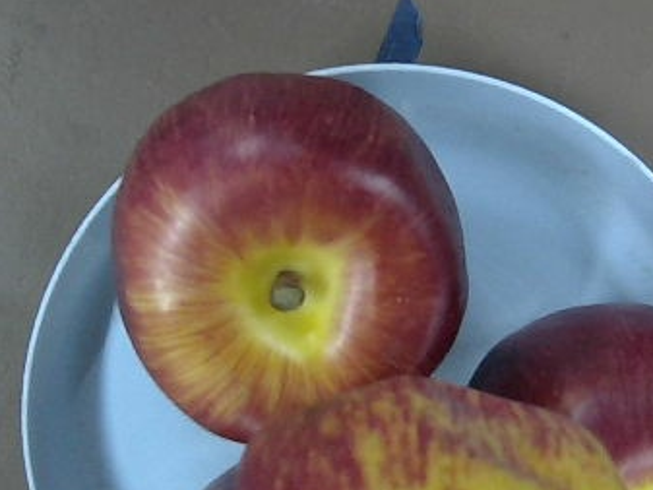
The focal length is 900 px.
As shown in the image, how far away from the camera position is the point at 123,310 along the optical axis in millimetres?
176

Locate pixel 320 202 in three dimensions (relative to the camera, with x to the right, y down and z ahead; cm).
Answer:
(-0.1, -0.8, 16.5)

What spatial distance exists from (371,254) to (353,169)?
1.6 centimetres

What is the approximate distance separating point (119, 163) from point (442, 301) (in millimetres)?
102

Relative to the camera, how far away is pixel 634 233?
225mm

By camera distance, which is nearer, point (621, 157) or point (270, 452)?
point (270, 452)

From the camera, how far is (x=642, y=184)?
0.711 ft

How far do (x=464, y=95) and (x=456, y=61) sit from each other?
20 mm

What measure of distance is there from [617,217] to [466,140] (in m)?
0.043

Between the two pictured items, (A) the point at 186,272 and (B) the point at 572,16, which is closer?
(A) the point at 186,272

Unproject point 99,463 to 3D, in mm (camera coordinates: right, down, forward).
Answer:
(-59, 57, 234)

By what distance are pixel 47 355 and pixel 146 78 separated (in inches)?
2.90

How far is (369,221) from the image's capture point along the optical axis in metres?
0.166

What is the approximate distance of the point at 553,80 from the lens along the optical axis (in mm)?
228

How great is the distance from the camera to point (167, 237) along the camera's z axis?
0.167 m

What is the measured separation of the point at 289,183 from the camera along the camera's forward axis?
0.542 ft

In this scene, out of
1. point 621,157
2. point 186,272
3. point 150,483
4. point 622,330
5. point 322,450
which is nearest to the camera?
point 322,450

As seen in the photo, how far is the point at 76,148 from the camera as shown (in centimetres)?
23.2

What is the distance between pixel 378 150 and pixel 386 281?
0.082 feet

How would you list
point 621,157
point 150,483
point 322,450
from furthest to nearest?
point 150,483 > point 621,157 > point 322,450

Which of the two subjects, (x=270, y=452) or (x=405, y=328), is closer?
(x=270, y=452)

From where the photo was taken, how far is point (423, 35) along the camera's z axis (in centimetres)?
22.7

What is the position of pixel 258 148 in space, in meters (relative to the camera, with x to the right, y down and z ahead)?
(-0.013, -0.018, 0.167)
